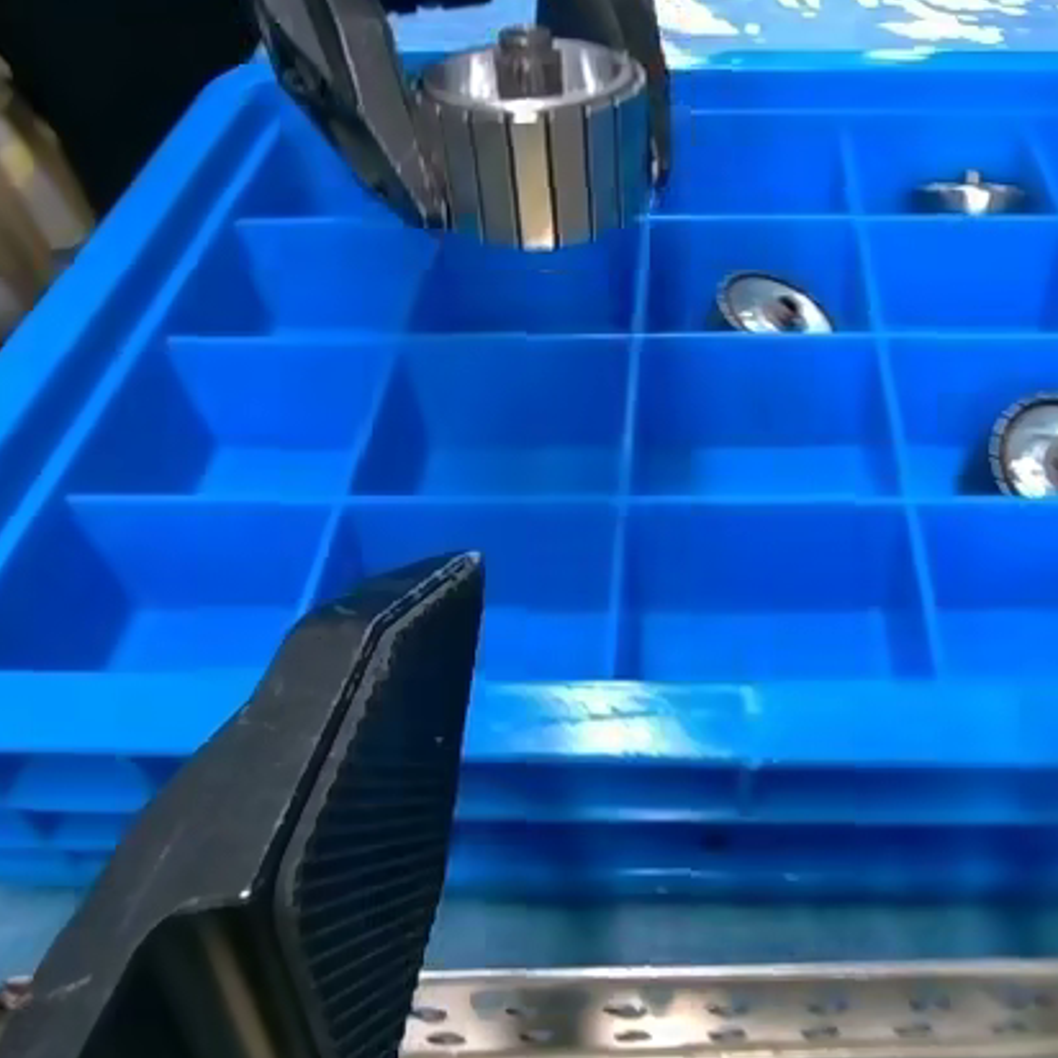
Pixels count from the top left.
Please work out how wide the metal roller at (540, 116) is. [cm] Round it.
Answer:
3 centimetres, roughly.
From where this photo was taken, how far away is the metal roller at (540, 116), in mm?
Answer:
I'd say 134 millimetres.
